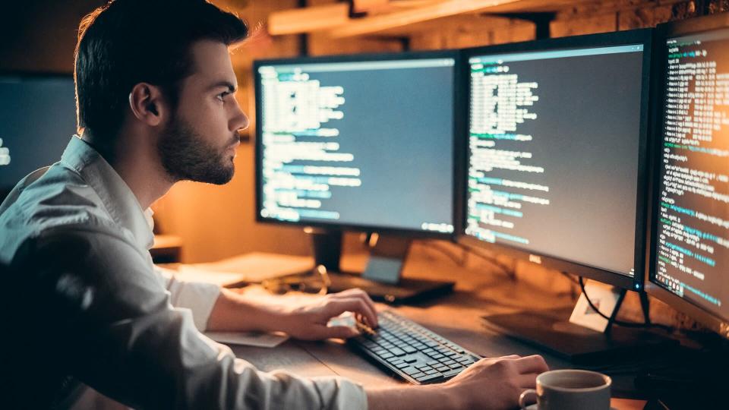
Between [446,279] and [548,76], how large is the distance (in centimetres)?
63

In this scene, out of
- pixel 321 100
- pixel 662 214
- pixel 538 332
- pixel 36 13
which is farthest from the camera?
pixel 36 13

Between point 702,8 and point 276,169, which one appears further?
point 276,169

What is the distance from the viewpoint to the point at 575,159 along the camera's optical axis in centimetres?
123

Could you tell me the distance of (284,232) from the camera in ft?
7.22

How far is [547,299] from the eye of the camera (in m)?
1.53

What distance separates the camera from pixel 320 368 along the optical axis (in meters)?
1.15

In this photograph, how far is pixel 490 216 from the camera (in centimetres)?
144

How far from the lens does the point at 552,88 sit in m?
1.27

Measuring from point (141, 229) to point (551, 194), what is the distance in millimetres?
690

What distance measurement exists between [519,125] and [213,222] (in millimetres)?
1171

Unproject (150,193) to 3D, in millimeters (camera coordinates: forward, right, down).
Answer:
(1136, -331, -18)

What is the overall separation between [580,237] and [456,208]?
0.35 meters

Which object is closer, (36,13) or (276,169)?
(276,169)

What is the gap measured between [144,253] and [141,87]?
24cm

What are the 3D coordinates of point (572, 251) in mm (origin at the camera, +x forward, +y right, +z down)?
(1265, 358, 81)

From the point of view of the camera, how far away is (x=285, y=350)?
1.25m

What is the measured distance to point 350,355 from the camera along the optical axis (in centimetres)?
121

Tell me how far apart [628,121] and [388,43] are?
44.9 inches

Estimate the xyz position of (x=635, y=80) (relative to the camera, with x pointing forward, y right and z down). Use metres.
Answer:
(1.11, 0.41, -0.19)

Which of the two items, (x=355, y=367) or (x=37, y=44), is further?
(x=37, y=44)

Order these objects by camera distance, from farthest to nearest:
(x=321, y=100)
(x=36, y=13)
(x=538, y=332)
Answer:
1. (x=36, y=13)
2. (x=321, y=100)
3. (x=538, y=332)

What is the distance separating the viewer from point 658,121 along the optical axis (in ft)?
3.50
